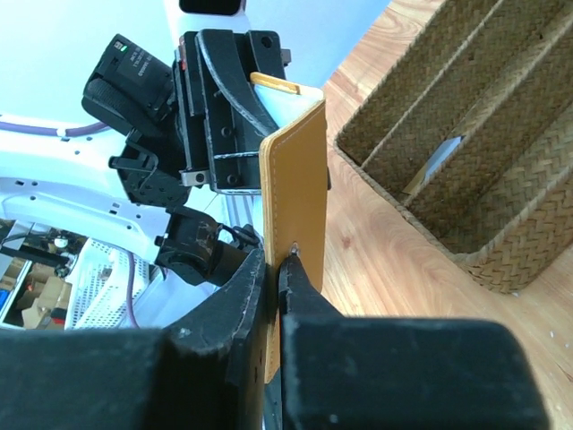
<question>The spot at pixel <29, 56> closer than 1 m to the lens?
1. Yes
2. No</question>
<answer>1. Yes</answer>
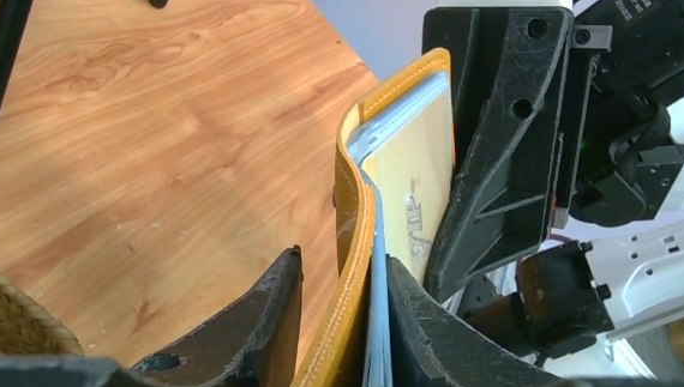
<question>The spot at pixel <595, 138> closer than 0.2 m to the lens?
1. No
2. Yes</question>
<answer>1. No</answer>
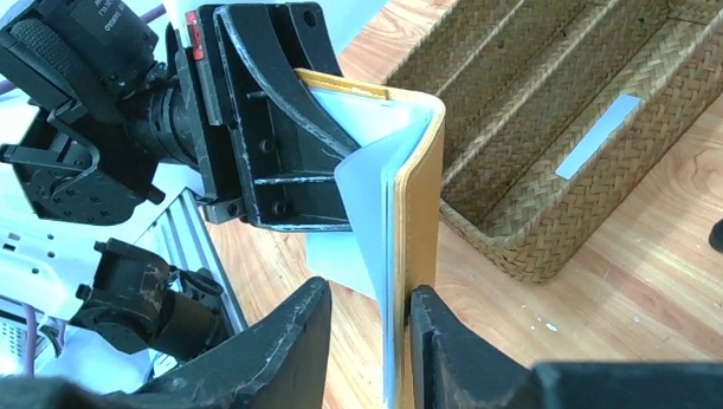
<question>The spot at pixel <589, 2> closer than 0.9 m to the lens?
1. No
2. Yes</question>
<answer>2. Yes</answer>
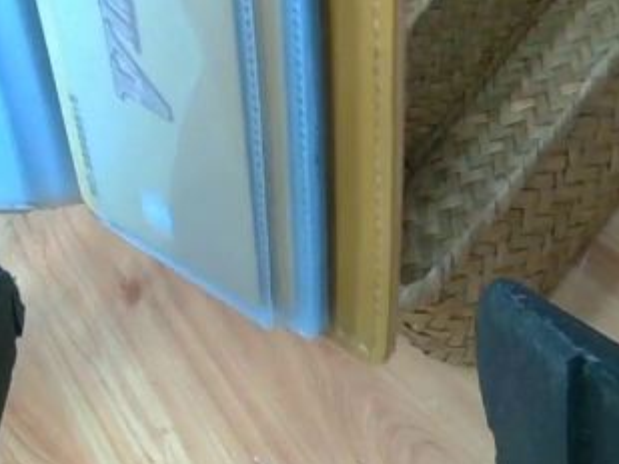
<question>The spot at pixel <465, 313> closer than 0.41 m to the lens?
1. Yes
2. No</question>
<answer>1. Yes</answer>
